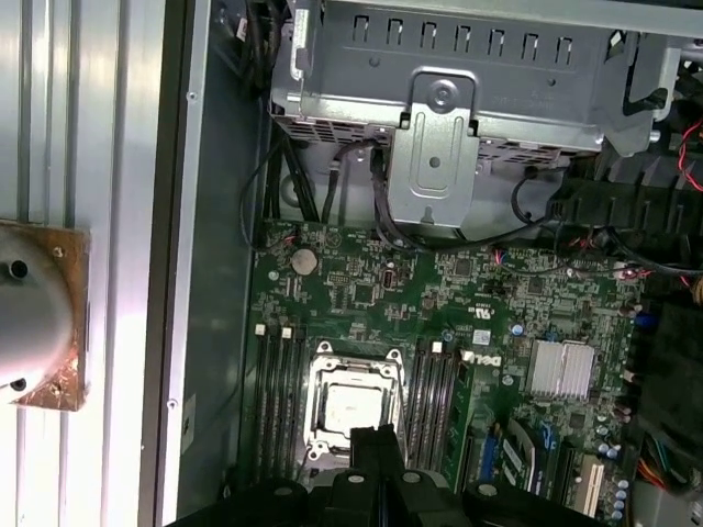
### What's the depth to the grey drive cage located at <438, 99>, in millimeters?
About 246 millimeters.

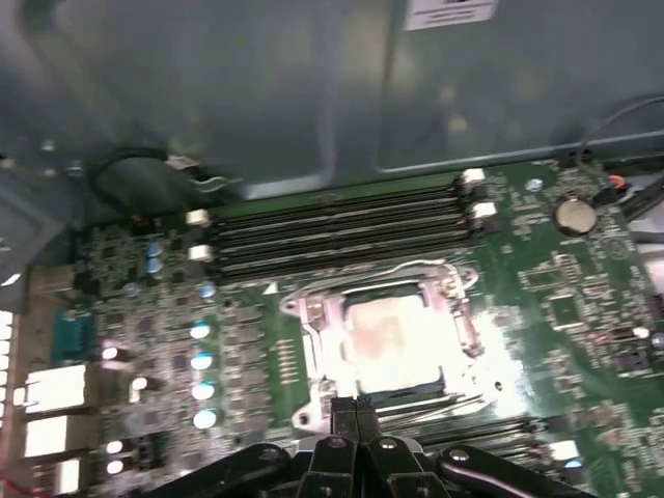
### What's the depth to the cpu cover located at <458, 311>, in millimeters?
About 205 millimeters.

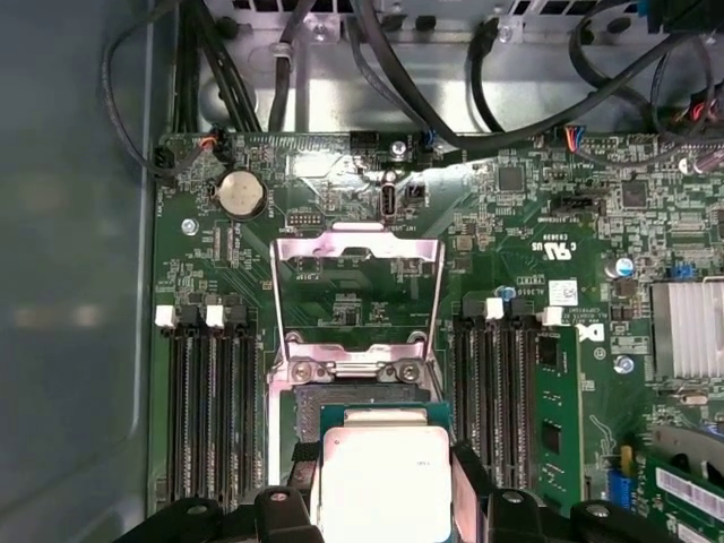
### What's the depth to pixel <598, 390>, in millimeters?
About 200 millimeters.

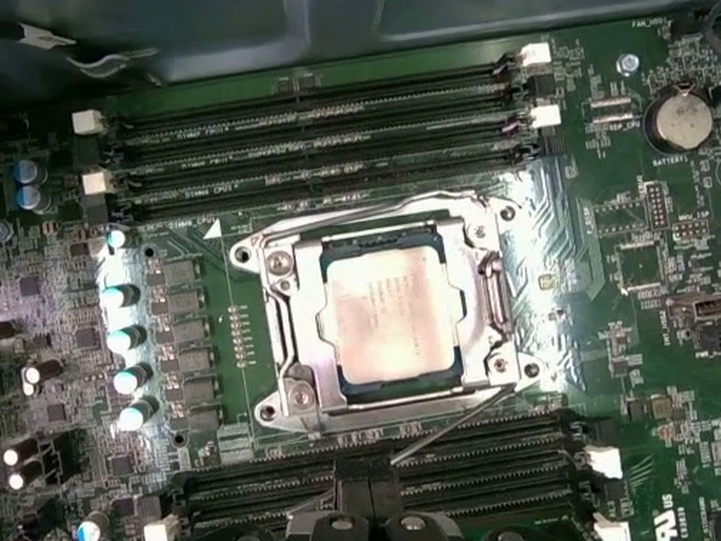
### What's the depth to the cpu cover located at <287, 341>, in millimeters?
About 194 millimeters.

